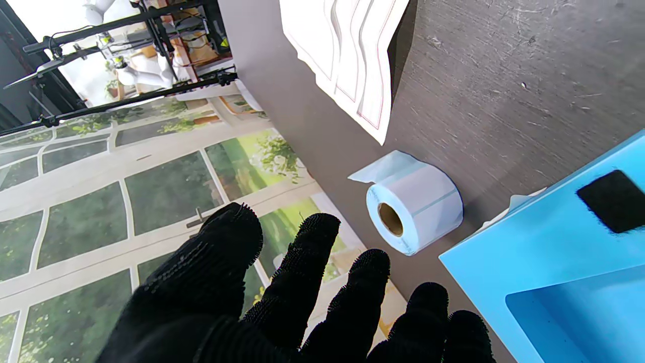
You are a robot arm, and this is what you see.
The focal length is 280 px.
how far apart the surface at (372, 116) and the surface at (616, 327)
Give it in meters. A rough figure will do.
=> about 0.29 meters
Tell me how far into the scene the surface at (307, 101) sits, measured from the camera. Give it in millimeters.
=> about 519 millimeters
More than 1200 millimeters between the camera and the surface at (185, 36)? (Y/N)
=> Y
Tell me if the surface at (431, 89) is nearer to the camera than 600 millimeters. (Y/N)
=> Y
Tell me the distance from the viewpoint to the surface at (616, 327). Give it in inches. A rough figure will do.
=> about 8 inches
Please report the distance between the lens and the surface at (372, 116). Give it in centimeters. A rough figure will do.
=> about 35 centimeters
